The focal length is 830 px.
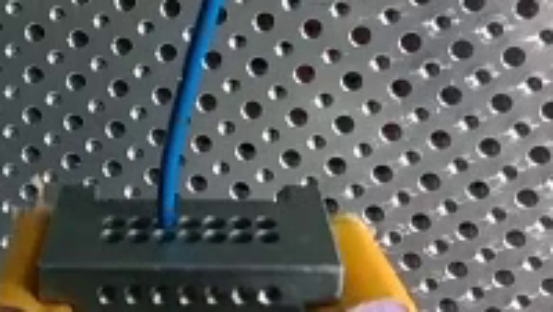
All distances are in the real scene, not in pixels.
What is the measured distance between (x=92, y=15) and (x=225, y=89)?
6.6cm

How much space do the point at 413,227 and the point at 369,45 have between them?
0.087m

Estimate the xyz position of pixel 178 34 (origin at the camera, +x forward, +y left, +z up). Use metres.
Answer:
(0.352, 0.042, 0.052)

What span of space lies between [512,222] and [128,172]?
171mm

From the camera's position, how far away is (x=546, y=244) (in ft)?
1.249

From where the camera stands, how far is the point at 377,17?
1.130ft

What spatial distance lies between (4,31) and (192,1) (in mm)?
87

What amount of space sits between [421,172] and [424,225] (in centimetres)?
2.7

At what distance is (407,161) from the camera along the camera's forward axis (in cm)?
36.9

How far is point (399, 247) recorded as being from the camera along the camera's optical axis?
1.268 ft

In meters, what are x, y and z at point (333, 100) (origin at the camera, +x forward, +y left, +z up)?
(0.360, -0.024, 0.024)

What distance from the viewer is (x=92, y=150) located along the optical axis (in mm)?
378

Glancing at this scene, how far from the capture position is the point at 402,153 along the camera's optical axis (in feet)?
1.205

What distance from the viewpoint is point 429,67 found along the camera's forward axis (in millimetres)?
355

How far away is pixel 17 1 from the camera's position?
35.2 cm

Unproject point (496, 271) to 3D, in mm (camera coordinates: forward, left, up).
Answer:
(388, -96, -51)

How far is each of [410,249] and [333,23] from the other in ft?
0.364

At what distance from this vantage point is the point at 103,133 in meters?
0.374
